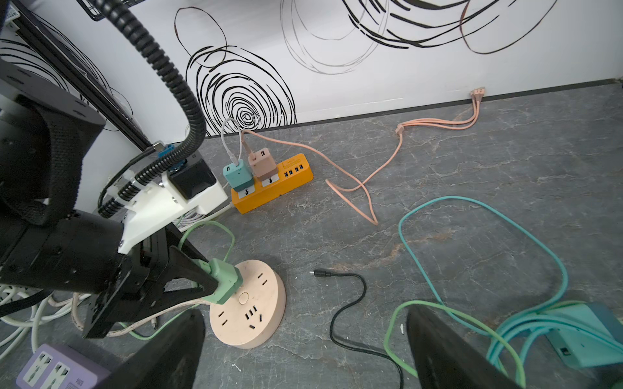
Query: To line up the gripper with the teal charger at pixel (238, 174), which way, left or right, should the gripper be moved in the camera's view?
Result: left
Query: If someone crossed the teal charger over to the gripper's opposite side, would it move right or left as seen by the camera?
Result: right
